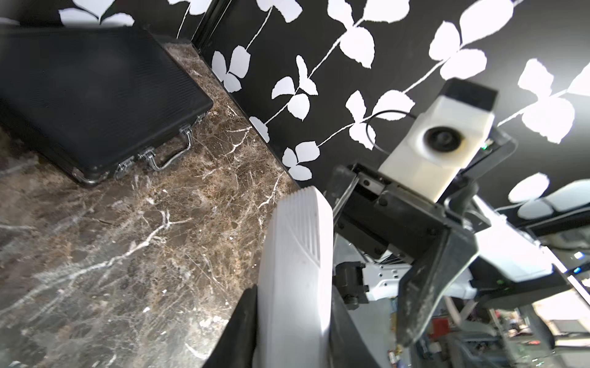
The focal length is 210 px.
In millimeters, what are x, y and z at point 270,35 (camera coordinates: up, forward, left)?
(408, 631, 58)

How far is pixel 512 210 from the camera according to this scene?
1.907ft

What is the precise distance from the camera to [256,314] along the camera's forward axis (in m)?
0.080

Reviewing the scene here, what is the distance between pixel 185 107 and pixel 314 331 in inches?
18.39

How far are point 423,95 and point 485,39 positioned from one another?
0.149 m

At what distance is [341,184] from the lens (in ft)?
0.555

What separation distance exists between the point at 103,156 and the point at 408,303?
38.1 centimetres

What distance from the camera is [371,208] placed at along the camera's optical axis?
16.7cm

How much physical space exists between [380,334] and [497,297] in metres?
0.461

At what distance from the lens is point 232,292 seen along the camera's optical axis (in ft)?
1.306

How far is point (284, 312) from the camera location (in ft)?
0.235

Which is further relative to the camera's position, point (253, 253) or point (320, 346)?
point (253, 253)

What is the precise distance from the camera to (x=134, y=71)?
382mm

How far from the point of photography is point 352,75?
59.3cm

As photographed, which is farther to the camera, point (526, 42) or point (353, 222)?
point (526, 42)

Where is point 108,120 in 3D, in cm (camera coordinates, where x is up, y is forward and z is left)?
(8.2, 31.3, 27.4)

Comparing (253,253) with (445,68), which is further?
(445,68)

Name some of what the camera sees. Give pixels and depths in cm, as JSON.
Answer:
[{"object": "flat ribbed black case", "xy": [95, 95], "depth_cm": 31.5}]
